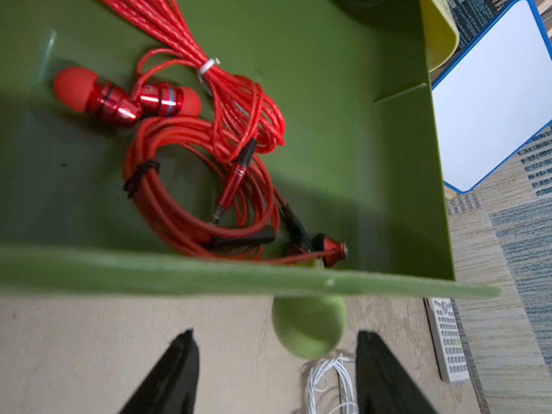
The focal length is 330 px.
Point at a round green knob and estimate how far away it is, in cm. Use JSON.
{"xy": [309, 327], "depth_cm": 9.4}
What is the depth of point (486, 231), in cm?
63.1
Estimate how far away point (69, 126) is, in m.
0.098
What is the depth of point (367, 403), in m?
0.087
